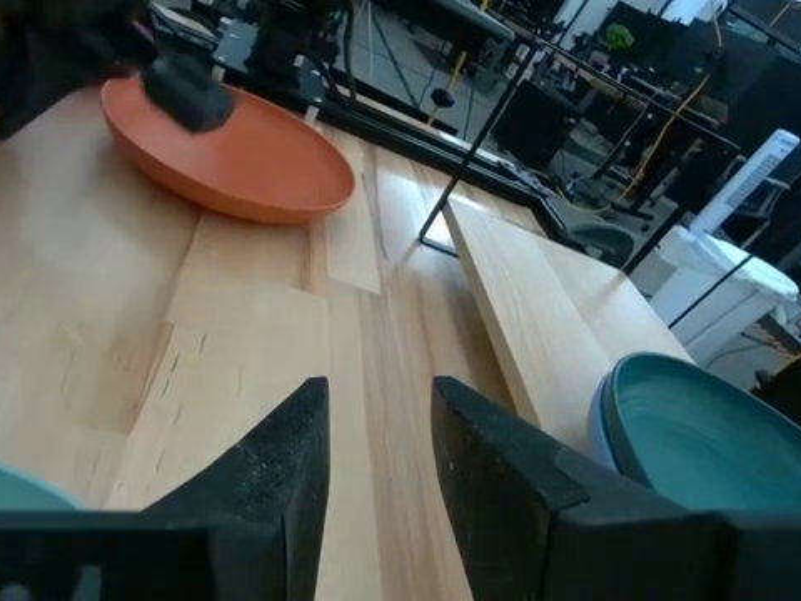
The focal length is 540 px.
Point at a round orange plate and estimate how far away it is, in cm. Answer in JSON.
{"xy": [259, 169], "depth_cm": 43.2}
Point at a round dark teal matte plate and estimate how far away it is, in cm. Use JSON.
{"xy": [703, 443], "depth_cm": 29.9}
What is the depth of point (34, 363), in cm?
22.4
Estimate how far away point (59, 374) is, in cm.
22.5
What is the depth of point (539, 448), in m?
0.073
